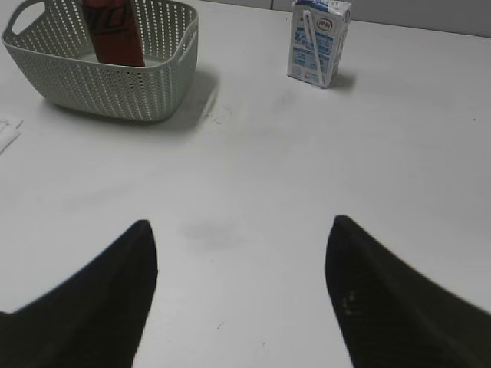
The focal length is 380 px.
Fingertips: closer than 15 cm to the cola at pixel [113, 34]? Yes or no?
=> No.
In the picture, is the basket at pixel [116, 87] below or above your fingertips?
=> Above.
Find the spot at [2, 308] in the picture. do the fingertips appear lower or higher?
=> Higher.
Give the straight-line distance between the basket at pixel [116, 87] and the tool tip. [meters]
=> 0.327 m.
